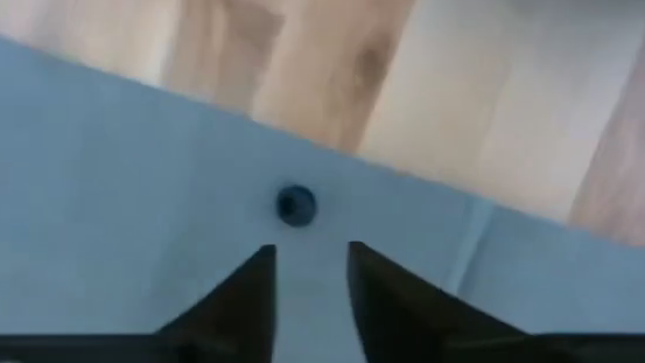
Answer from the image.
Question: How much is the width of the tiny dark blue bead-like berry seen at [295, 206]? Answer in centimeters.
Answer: roughly 1.5 centimeters

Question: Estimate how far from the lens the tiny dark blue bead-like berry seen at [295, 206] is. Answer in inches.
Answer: Maybe 5.7 inches.

